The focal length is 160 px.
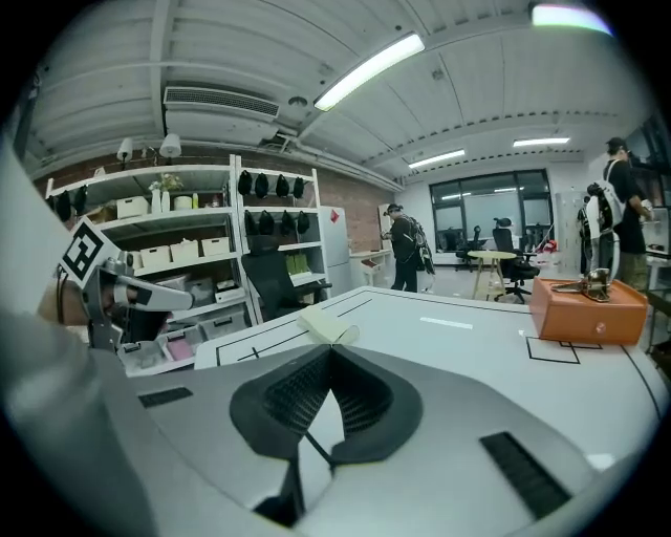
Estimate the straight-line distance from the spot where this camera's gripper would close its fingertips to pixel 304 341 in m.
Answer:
0.233

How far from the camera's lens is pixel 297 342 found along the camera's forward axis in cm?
30.5

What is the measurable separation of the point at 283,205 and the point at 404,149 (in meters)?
2.785

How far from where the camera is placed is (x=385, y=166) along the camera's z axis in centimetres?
373.1

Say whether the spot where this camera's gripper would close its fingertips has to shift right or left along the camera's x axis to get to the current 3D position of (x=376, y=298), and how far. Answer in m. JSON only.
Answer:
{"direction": "right", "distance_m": 0.143}

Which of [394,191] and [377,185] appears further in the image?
[394,191]

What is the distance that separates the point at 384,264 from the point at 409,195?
3.158 m

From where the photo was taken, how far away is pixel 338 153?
10.005 ft

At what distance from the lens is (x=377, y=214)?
13.823 feet

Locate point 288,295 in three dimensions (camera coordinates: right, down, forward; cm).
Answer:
(-40.4, 25.0, 133.5)

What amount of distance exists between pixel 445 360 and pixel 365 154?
4.061 metres

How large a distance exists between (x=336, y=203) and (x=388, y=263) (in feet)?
5.712

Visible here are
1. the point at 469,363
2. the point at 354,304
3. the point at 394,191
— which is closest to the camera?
the point at 469,363

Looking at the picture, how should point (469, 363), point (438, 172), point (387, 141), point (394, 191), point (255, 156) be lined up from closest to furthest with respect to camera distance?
point (469, 363) < point (255, 156) < point (387, 141) < point (438, 172) < point (394, 191)

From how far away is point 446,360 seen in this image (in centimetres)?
19.6

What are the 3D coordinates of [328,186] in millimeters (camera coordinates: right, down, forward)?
(-133, -1632, 3003)

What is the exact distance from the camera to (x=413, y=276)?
7.921 feet

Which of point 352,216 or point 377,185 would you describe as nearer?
point 352,216

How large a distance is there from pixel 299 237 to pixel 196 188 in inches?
59.96

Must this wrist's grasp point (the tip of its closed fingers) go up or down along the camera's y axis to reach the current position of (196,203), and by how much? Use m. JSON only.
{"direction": "up", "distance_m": 0.685}

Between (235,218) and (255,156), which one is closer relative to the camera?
(235,218)

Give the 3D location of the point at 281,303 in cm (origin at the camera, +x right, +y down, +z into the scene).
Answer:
(-43.5, 30.0, 122.5)

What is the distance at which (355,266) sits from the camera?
2859 mm

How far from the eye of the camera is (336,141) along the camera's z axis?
2561 millimetres

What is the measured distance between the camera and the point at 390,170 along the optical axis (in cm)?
398.2

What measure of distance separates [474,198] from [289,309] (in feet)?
17.579

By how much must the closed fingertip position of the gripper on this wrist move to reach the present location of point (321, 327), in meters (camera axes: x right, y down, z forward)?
(-0.021, 0.072, 0.204)
